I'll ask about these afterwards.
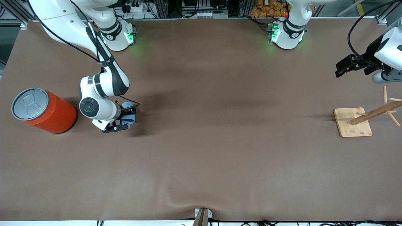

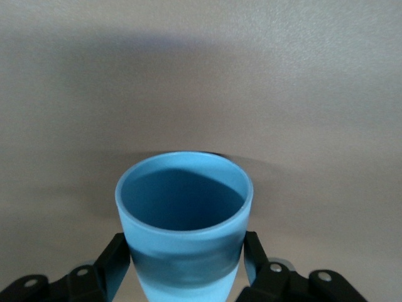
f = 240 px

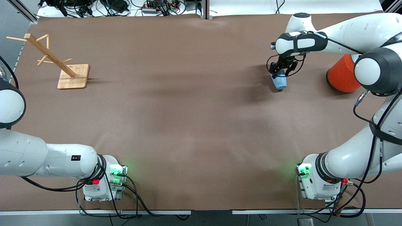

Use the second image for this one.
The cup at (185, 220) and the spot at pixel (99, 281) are 86 mm apart.
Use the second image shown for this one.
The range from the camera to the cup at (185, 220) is 187 mm.
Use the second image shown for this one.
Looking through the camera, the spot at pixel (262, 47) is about 141 mm away.
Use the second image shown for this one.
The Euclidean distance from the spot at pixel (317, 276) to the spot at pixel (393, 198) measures 120 mm.
